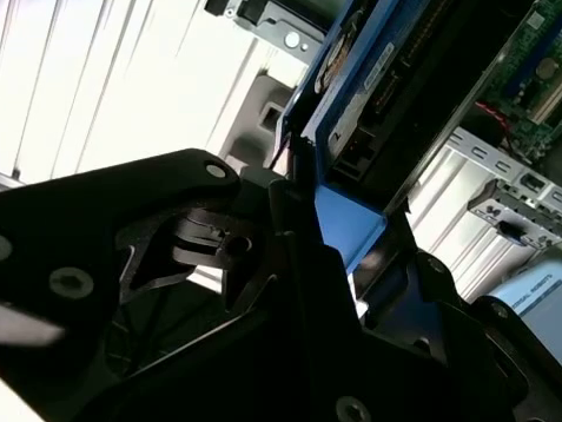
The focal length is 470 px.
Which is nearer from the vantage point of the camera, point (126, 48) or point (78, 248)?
point (78, 248)

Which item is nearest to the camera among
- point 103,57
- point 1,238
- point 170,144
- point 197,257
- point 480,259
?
point 1,238

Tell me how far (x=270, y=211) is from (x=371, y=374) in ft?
0.16

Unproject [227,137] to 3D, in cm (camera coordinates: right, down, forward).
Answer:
(-5.6, -7.9, 50.6)

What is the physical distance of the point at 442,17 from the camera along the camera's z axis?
12.1 cm

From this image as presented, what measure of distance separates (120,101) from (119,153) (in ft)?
0.19

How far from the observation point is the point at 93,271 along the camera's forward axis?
7.2 centimetres

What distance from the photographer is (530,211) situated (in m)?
0.39

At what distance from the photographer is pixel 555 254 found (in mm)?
542

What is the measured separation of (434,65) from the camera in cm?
12.4

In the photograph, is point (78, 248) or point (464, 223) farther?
point (464, 223)

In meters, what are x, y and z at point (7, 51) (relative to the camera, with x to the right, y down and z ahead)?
(-0.272, -0.159, 0.482)

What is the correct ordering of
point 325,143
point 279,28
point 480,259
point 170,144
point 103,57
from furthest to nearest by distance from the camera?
point 480,259 → point 170,144 → point 103,57 → point 279,28 → point 325,143

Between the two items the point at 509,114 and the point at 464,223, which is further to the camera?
the point at 464,223

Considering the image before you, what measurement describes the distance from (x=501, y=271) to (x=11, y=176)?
0.60 metres

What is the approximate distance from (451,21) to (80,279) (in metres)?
0.11

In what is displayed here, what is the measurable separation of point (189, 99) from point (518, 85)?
33.2cm

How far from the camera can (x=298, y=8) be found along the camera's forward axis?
299 mm

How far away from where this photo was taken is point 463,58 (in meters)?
0.12

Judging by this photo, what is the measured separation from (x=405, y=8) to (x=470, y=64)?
0.03m

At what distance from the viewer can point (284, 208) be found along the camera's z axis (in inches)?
4.20

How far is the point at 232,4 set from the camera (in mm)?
293

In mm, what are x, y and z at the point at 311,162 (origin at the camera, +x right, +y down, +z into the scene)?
(9, -15, 141)
